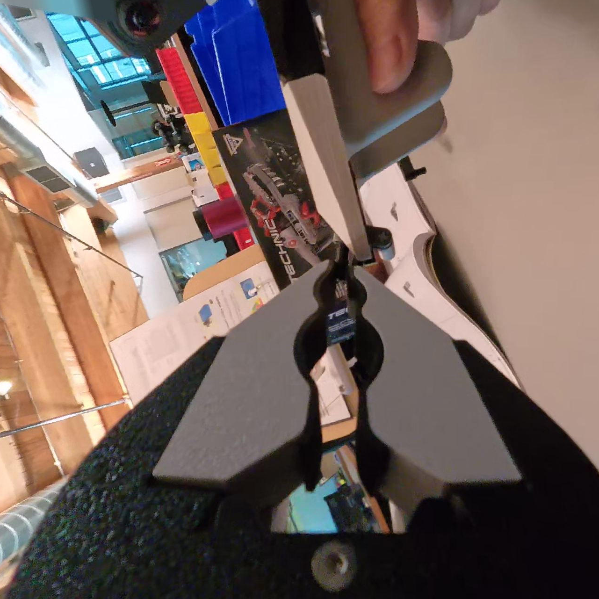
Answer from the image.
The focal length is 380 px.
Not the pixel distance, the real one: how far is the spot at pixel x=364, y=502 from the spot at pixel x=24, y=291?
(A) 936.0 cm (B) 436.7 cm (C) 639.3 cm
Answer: (B) 436.7 cm
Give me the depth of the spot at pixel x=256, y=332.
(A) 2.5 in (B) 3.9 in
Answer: (B) 3.9 in
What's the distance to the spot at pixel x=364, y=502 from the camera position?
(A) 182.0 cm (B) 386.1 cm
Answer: (A) 182.0 cm
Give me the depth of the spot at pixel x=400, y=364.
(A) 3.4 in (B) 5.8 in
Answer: (A) 3.4 in
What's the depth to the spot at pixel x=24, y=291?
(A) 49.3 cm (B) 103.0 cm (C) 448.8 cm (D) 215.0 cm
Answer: (C) 448.8 cm
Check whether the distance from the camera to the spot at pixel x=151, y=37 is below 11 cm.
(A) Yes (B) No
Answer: (B) No
